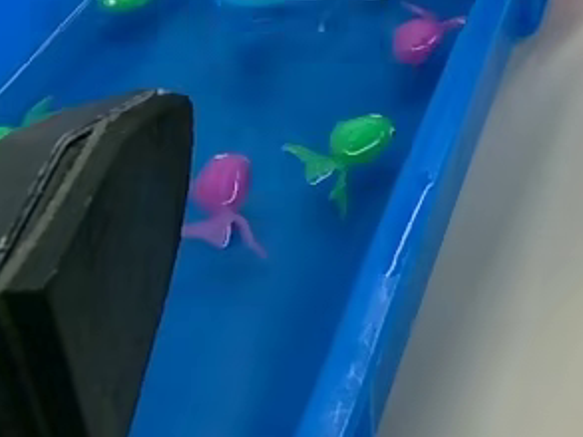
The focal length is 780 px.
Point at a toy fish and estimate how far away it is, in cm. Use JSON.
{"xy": [357, 140], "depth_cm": 26.0}
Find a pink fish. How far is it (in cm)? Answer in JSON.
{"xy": [219, 189], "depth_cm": 25.2}
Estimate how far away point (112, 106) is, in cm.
7.9
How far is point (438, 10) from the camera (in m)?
0.333
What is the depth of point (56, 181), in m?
0.065
